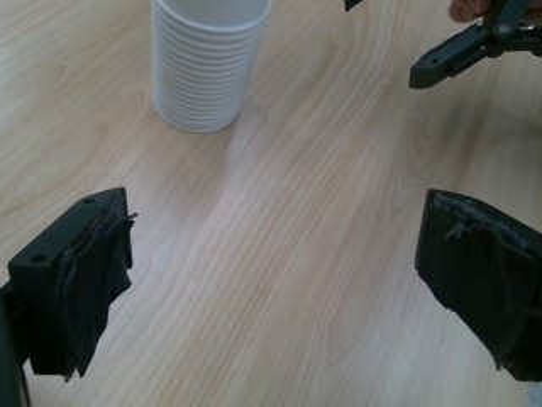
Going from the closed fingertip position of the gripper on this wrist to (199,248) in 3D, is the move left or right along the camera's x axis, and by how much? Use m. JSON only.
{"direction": "left", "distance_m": 0.048}

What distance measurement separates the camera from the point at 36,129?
24.9 centimetres

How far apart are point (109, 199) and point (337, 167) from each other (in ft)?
0.790

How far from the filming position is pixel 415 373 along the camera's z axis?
0.797 ft

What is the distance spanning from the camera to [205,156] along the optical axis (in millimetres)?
276

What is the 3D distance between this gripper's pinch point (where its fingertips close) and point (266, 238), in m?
0.147

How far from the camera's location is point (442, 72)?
0.215m

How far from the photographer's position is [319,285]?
0.829 ft

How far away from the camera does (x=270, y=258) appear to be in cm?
25.2

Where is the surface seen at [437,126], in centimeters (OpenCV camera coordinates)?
(15.6, -7.3, 36.1)

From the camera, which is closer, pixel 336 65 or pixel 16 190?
pixel 16 190

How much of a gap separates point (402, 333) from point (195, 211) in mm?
162

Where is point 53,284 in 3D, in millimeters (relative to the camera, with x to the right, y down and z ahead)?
(-38, 14, 60)

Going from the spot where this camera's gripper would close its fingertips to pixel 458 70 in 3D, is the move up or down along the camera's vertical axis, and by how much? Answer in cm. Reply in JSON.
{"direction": "up", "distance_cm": 8.1}

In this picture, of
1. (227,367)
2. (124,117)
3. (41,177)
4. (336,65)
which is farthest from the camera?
(336,65)

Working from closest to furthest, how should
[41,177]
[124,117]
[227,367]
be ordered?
[227,367] < [41,177] < [124,117]

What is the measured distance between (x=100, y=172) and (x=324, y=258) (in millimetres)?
169

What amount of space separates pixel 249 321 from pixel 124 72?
0.729 ft

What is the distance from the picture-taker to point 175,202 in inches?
9.93

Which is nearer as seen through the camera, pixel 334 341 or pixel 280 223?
pixel 334 341

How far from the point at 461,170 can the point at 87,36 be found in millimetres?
349

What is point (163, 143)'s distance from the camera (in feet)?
0.891

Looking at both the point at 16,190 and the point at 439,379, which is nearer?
the point at 16,190

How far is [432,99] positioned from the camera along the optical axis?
1.240 feet

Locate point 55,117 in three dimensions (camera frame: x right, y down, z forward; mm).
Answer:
(-160, -64, 257)

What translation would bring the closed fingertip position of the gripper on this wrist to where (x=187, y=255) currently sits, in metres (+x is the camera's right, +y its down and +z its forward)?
(-0.055, 0.028, 0.124)
